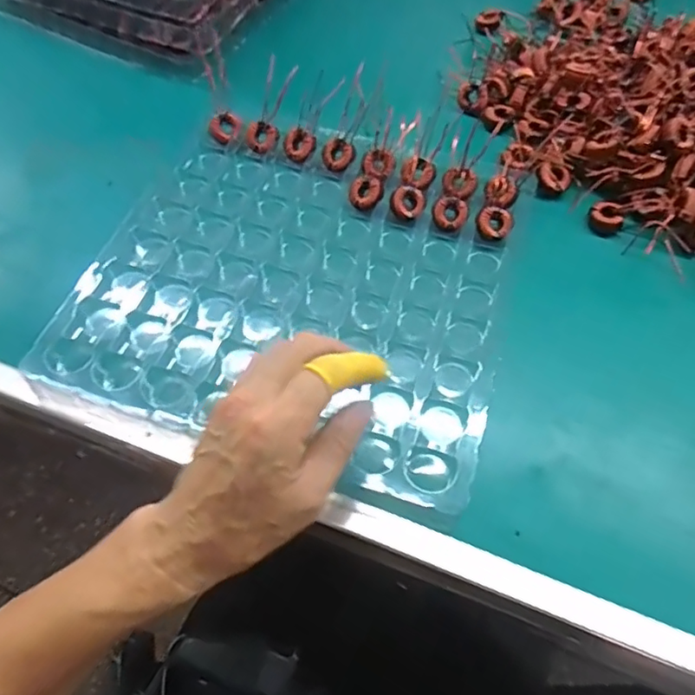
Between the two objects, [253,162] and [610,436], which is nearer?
[610,436]

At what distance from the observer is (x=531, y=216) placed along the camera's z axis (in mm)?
444

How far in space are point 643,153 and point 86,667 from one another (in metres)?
0.49

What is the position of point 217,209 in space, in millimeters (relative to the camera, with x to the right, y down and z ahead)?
(-105, -111, 453)

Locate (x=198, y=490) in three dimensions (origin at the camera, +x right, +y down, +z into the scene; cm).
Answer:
(-6.9, 6.6, 26.1)

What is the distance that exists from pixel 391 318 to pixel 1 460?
995 millimetres

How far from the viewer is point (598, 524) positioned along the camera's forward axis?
33.0cm

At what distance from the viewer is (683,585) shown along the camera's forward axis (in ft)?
1.04

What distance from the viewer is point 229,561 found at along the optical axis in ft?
0.86

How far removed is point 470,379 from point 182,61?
402mm

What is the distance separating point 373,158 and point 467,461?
0.844 ft

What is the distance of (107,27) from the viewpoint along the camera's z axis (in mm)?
540

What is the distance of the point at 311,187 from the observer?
0.46m

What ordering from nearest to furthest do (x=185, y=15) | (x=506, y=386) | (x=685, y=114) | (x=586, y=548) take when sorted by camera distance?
1. (x=586, y=548)
2. (x=506, y=386)
3. (x=685, y=114)
4. (x=185, y=15)

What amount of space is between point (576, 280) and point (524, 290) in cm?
4.0

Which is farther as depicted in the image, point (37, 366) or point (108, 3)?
point (108, 3)

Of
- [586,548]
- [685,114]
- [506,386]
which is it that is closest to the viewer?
[586,548]

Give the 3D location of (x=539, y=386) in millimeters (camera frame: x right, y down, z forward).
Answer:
(129, 26, 377)

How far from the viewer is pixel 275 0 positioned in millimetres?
584

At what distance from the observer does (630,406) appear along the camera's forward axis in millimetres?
363

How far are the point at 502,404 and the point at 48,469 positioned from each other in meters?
0.99

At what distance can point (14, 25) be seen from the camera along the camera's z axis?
58.7cm

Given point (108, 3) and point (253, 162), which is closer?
point (253, 162)
